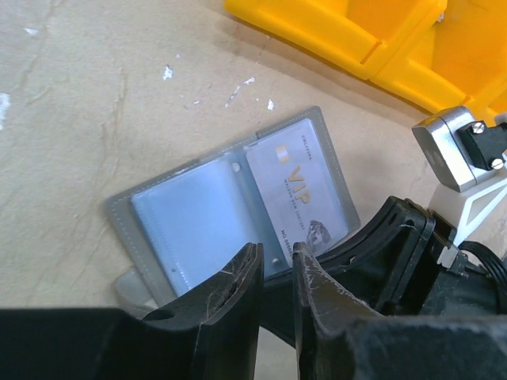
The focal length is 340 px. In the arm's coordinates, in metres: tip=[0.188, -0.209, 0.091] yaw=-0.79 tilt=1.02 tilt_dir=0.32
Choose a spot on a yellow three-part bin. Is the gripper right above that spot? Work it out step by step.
Yellow three-part bin: at (473, 53)
Spot straight below the gripper: (213, 238)
Gap right in the image ≈ 0.225 m
Gap up in the image ≈ 0.159 m
Image right, in the arm's axes = (cos(yaw), sin(yaw)) = (cos(-0.79), sin(-0.79)) = (0.704, -0.710)
Image up, in the arm's axes = (-sin(yaw), cos(yaw)) = (0.710, 0.704)
Move = gap right × image right + gap up × image up = 0.225 × (0.704, -0.710) + 0.159 × (0.710, 0.704) = (0.271, -0.048) m
Target = tip + move = (0.188, -0.209) + (0.271, -0.048) = (0.459, -0.257) m
Distance to move = √(0.271² + (-0.048)²) = 0.275 m
Lined up (within 0.02 m)? 0.275 ≥ 0.02, so no
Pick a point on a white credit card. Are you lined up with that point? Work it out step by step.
White credit card: at (286, 157)
Spot straight below the gripper: (213, 238)
Gap right in the image ≈ 0.049 m
Gap up in the image ≈ 0.053 m
Image right, in the arm's axes = (cos(yaw), sin(yaw)) = (cos(-0.79), sin(-0.79)) = (0.704, -0.710)
Image up, in the arm's axes = (-sin(yaw), cos(yaw)) = (0.710, 0.704)
Move = gap right × image right + gap up × image up = 0.049 × (0.704, -0.710) + 0.053 × (0.710, 0.704) = (0.072, 0.003) m
Target = tip + move = (0.188, -0.209) + (0.072, 0.003) = (0.260, -0.206) m
Distance to move = √(0.072² + 0.003²) = 0.072 m
Lined up (within 0.02 m)? 0.072 ≥ 0.02, so no
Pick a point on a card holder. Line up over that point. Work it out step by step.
Card holder: at (188, 217)
Spot straight below the gripper: (213, 238)
Gap right in the image ≈ -0.017 m
Gap up in the image ≈ 0.013 m
Image right, in the arm's axes = (cos(yaw), sin(yaw)) = (cos(-0.79), sin(-0.79)) = (0.704, -0.710)
Image up, in the arm's axes = (-sin(yaw), cos(yaw)) = (0.710, 0.704)
Move = gap right × image right + gap up × image up = -0.017 × (0.704, -0.710) + 0.013 × (0.710, 0.704) = (-0.003, 0.021) m
Target = tip + move = (0.188, -0.209) + (-0.003, 0.021) = (0.185, -0.188) m
Distance to move = √((-0.003)² + 0.021²) = 0.021 m
Lined up before the move (within 0.02 m)? 0.021 ≥ 0.02, so no
